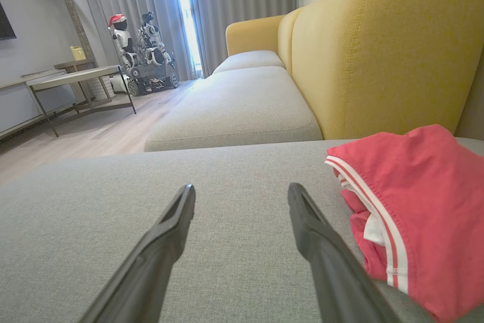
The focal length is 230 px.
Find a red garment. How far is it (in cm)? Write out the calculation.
Position in the image: (434, 210)
Endpoints: (414, 129), (480, 303)
Apparent span = sqrt((480 - 414)^2 + (303 - 129)^2) = 186 px
Actual span ≈ 17.1 cm
Distance = focal length * actual span / apparent span = 230 * 17.1 / 186 = 21.1 cm
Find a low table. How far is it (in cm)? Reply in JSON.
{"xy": [78, 77], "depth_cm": 189.3}
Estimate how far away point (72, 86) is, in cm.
255.5
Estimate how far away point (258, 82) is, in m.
1.090
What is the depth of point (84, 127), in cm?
215.9
